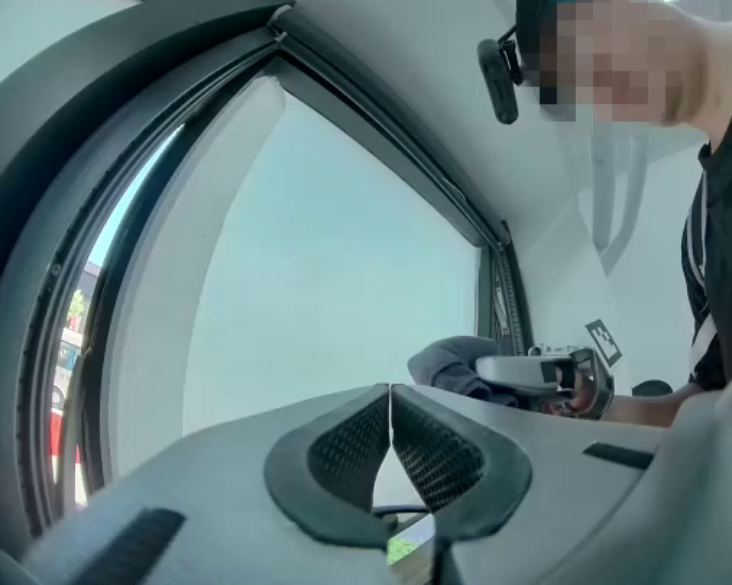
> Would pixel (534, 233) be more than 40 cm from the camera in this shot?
yes
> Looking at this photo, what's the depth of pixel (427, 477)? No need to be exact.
approx. 8 cm
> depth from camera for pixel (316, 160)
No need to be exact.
approx. 35 cm
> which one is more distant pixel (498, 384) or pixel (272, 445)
pixel (498, 384)
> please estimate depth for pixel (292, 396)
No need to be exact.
approx. 30 cm
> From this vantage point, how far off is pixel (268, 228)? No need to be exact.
approx. 30 cm
